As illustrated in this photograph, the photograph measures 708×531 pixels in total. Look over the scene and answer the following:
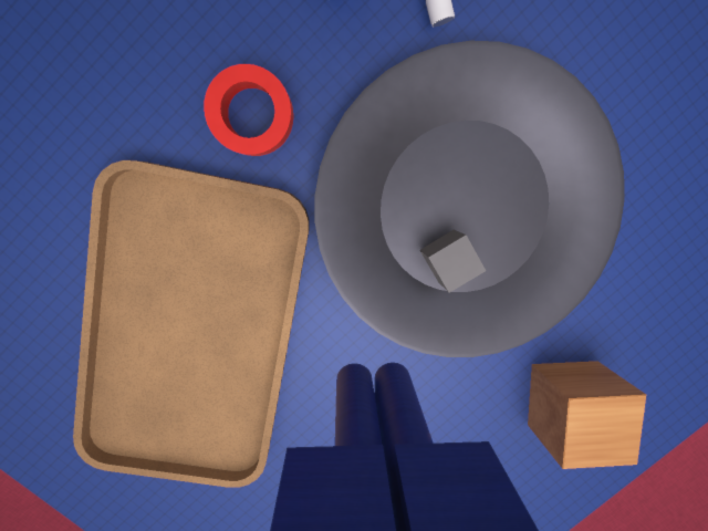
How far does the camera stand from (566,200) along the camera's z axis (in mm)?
280

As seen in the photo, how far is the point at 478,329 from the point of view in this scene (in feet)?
0.95

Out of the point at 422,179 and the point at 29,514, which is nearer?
the point at 422,179

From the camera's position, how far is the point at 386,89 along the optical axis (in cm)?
25.3

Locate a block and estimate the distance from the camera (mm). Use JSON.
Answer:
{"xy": [585, 414], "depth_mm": 266}

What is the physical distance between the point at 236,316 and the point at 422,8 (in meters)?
0.23

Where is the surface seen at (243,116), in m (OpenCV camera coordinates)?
(-0.070, -0.095, 0.267)

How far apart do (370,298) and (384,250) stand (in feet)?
0.11

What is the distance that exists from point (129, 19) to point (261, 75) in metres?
0.09

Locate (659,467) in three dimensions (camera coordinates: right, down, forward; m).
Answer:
(1.057, 0.698, 1.440)

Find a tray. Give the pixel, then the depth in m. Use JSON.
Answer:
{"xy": [185, 323], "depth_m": 0.289}

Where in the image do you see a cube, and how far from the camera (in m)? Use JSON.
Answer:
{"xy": [453, 260], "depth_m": 0.261}

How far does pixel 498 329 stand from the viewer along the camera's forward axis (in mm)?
291

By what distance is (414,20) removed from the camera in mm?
260

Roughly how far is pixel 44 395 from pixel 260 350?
15.8 centimetres

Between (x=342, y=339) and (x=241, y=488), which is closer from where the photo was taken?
(x=342, y=339)

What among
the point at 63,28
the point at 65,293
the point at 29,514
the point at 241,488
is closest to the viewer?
the point at 63,28

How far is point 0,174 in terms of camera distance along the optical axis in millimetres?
266

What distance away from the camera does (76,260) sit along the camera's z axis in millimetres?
280

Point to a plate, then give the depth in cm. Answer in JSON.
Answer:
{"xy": [479, 177], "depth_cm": 27.8}

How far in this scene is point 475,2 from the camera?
0.26m
